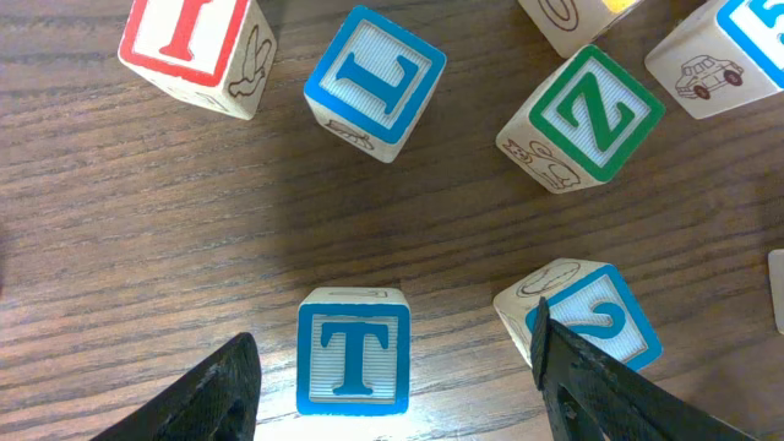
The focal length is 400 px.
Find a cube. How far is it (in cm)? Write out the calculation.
Position in the image: (371, 83)
Endpoints: (324, 55), (421, 113)
Size in the image = √((421 - 324)² + (113 - 55)²) = 113 px
Actual size ≈ 3.0 cm
Distance = focal length · actual size / size in the image = 400 · 3.0 / 113 = 10.6 cm
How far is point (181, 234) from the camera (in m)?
0.134
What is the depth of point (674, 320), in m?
0.139
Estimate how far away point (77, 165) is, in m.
0.133
